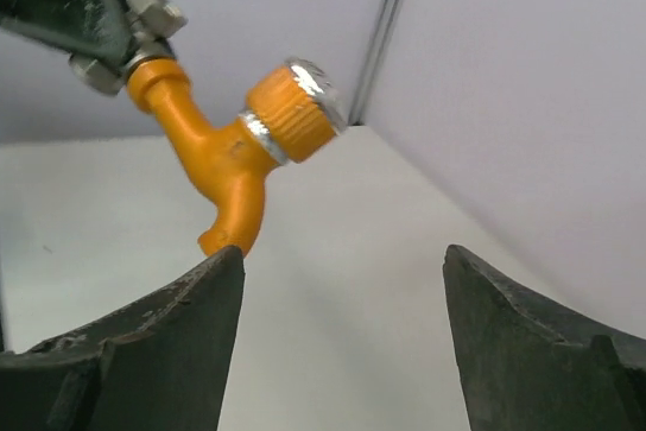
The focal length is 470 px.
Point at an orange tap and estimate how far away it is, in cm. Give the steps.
Pixel: (289, 119)
Edge pixels: (182, 164), (332, 94)
Size in the image = √((332 - 182)² + (164 - 94)²) = 166 px
Physical size ≈ 7.0 cm
Distance from the camera = focal length · physical size / size in the image = 470 · 7.0 / 166 = 19.8 cm
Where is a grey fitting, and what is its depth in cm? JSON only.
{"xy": [153, 8], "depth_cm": 20.8}
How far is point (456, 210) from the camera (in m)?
0.849
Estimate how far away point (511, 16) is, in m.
0.737
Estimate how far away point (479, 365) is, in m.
0.112
